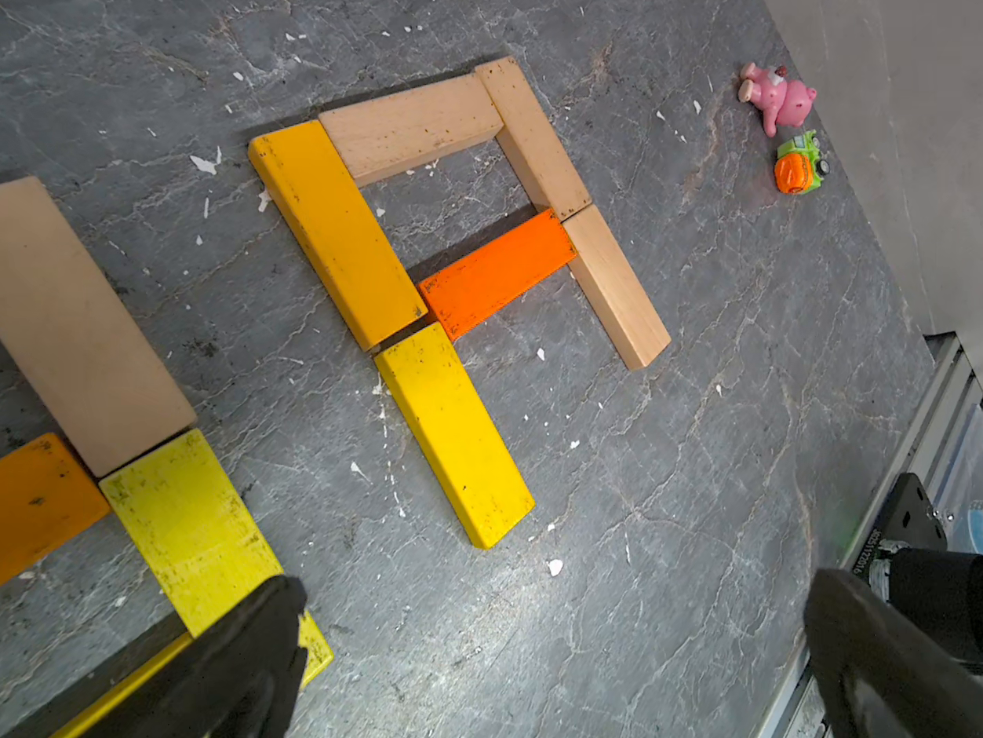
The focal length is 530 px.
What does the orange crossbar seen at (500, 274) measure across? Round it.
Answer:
3 cm.
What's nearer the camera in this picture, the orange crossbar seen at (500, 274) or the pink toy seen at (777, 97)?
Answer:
The orange crossbar.
